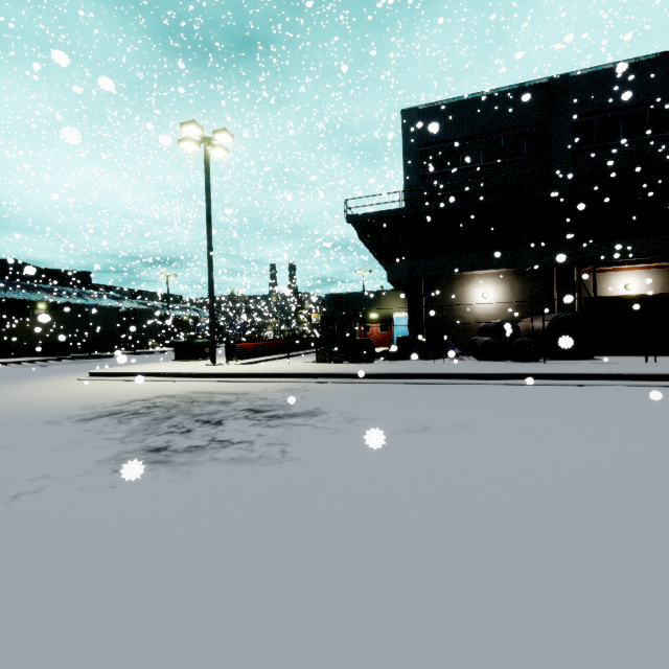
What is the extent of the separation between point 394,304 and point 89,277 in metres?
41.0

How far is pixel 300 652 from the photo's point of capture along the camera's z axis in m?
1.52

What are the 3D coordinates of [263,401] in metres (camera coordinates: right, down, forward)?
(-1.57, 1.50, 7.46)

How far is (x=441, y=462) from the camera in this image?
370cm

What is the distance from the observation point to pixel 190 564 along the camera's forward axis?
2141mm

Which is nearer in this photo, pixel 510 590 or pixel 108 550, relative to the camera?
pixel 510 590

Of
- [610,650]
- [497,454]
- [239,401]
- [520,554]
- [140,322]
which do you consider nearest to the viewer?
[610,650]

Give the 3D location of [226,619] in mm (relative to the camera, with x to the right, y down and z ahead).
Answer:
(-556, 1464, 1719)

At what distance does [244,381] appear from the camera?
1086 cm

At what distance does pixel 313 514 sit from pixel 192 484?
1.41 metres

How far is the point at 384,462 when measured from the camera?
147 inches

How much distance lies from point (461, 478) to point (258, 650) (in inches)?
92.4

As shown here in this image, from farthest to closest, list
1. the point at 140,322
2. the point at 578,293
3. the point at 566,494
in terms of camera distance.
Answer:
the point at 140,322
the point at 578,293
the point at 566,494

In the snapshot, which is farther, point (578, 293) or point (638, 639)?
point (578, 293)

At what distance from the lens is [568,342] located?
411 cm

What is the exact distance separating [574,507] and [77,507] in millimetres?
4190

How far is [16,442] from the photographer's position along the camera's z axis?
4.96 meters

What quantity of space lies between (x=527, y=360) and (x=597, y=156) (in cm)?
1311

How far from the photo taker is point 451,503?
9.17ft

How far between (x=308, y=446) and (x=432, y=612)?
9.01ft

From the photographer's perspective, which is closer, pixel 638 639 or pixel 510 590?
pixel 638 639

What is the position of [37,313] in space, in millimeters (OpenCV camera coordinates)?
(-33784, -2434, 38000)

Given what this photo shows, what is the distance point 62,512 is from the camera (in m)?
2.86
